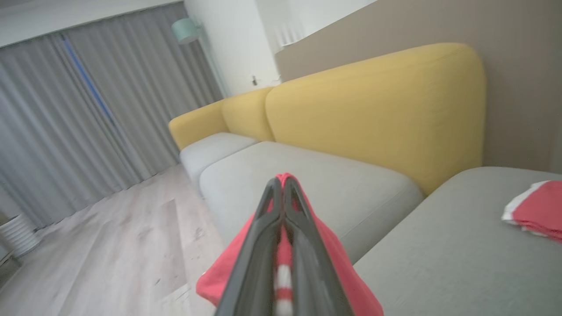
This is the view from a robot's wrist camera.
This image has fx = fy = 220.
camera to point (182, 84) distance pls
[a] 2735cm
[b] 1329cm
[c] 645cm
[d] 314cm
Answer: [d] 314cm
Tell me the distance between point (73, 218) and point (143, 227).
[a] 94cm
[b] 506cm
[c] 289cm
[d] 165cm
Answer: [d] 165cm
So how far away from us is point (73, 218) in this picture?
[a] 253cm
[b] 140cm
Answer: [a] 253cm
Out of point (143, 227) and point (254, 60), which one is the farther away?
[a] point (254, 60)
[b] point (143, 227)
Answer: [a] point (254, 60)
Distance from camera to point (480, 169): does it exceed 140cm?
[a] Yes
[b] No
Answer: [b] No
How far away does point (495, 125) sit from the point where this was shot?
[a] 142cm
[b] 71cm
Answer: [b] 71cm
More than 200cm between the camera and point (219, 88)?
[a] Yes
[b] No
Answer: [a] Yes
